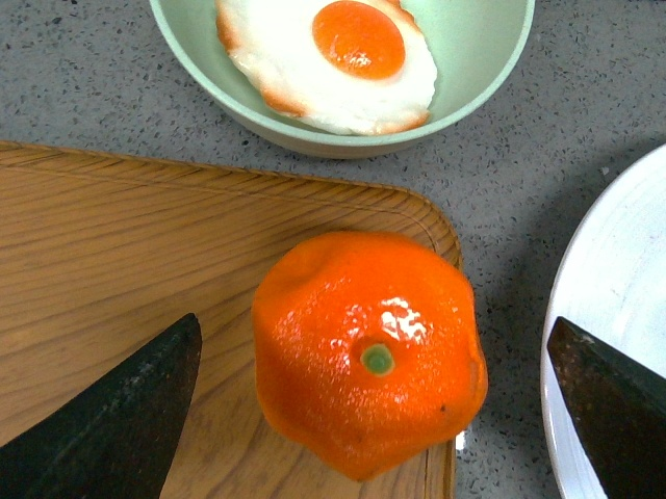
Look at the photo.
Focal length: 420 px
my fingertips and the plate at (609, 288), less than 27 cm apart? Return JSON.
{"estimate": true}
